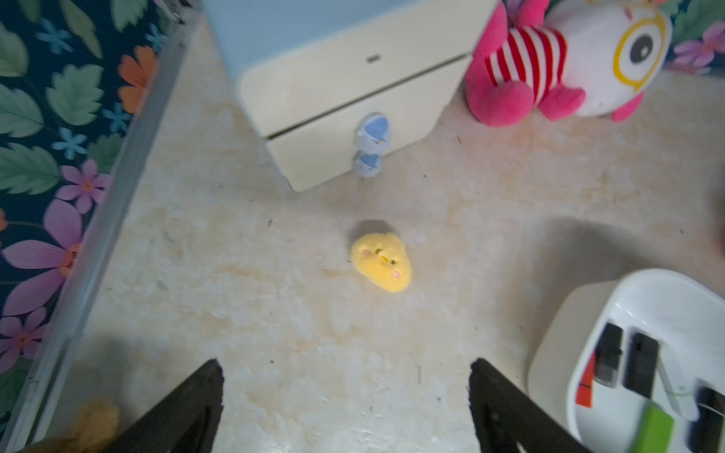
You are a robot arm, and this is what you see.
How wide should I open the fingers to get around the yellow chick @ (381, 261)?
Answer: Around 6.4 cm across.
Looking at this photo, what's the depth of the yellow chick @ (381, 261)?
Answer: 24.6 cm, roughly.
